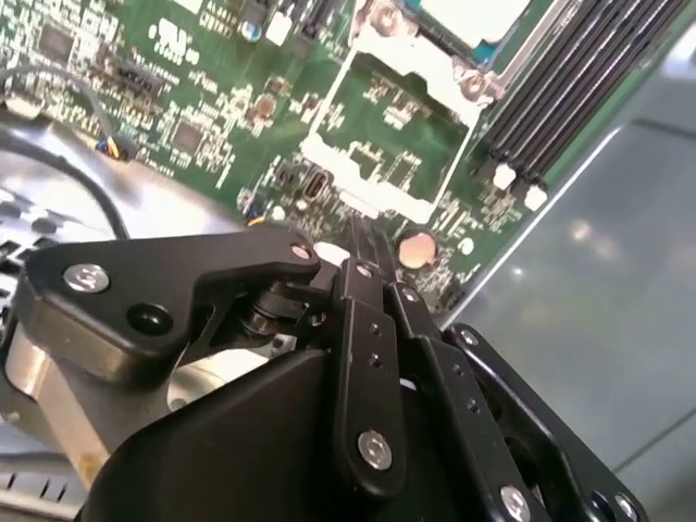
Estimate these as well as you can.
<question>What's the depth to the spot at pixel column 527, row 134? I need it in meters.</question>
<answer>approx. 0.198 m</answer>
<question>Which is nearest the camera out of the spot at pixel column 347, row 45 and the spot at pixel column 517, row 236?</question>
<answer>the spot at pixel column 347, row 45</answer>
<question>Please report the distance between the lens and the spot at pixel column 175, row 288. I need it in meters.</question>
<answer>approx. 0.076 m</answer>
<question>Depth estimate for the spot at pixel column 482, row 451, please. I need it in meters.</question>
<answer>approx. 0.073 m</answer>
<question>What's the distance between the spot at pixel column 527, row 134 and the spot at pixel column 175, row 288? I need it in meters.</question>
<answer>approx. 0.179 m</answer>
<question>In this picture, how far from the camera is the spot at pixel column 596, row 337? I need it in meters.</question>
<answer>approx. 0.158 m</answer>
